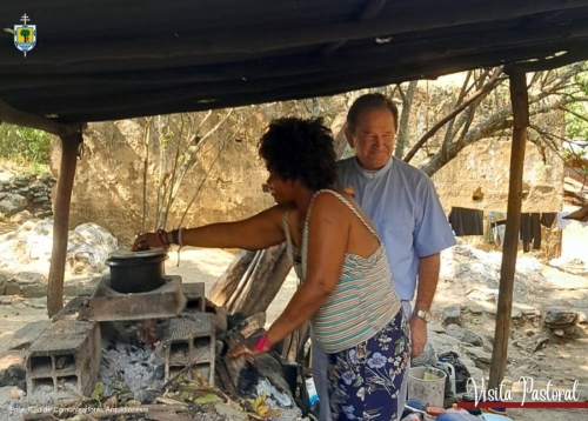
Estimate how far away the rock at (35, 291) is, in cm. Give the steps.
Edges: (20, 291), (47, 290)
Actual span ≈ 41.4 cm
Span in the image = √((47 − 20)² + (291 − 290)²) = 27 px
Focal length ≈ 550 px
Depth = focal length × actual span ÷ span in the image = 550 × 41.4 ÷ 27 = 843.3 cm
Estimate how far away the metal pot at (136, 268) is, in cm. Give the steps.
Edges: (106, 264), (164, 264)
Actual span ≈ 27.1 cm
Span in the image = 164 − 106 = 58 px
Depth = focal length × actual span ÷ span in the image = 550 × 27.1 ÷ 58 = 257.0 cm
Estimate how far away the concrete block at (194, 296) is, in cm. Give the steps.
Edges: (202, 281), (202, 311)
Actual span ≈ 16.1 cm
Span in the image = 311 − 281 = 30 px
Depth = focal length × actual span ÷ span in the image = 550 × 16.1 ÷ 30 = 295.2 cm
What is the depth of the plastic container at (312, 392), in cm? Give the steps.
Edges: (307, 378), (315, 404)
Actual span ≈ 15.6 cm
Span in the image = √((315 − 307)² + (404 − 378)²) = 27 px
Depth = focal length × actual span ÷ span in the image = 550 × 15.6 ÷ 27 = 317.8 cm
